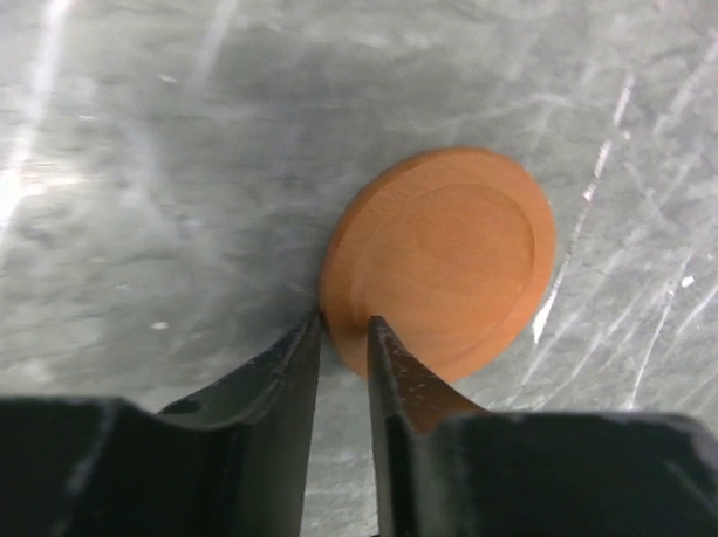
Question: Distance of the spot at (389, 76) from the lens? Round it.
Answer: 13cm.

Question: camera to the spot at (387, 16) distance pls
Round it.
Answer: 12cm.

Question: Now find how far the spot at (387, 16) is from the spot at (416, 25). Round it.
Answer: 1cm.

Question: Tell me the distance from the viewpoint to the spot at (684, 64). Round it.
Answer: 16cm.

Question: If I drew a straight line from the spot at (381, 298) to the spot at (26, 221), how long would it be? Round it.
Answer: 10cm.

